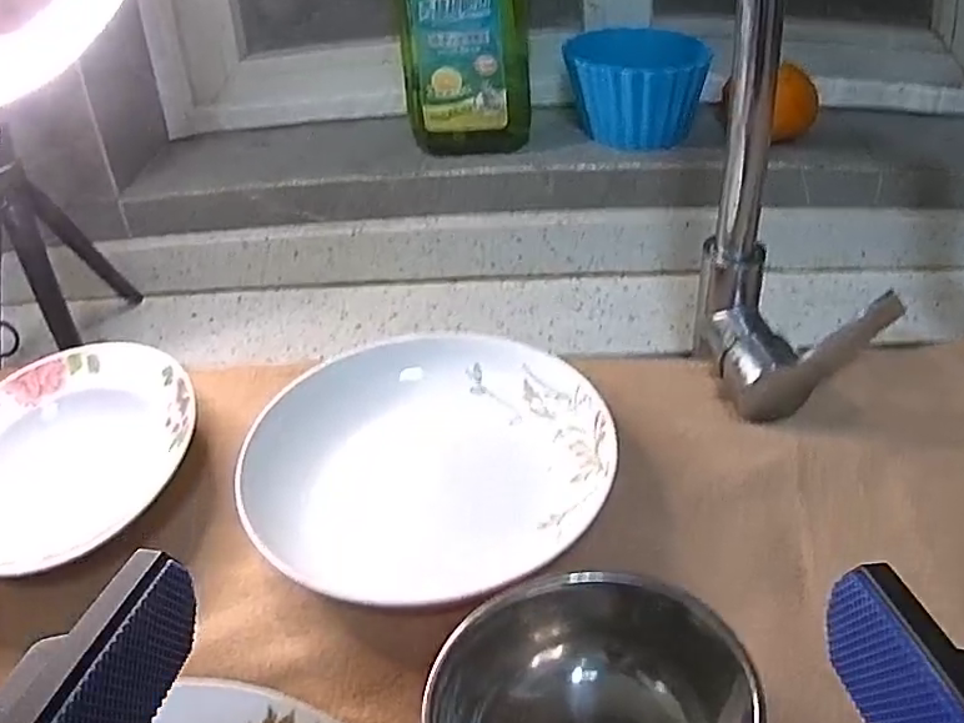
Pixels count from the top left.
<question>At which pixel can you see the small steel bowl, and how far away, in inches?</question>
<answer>(593, 721), 10.1 inches</answer>
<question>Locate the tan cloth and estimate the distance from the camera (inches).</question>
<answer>(938, 501), 13.3 inches</answer>
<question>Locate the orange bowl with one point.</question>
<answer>I can't tell, because I don't see any orange bowl.</answer>
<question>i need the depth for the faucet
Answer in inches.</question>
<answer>Estimated at 13.3 inches.</answer>
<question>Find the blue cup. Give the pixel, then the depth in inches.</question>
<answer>(637, 85), 19.8 inches</answer>
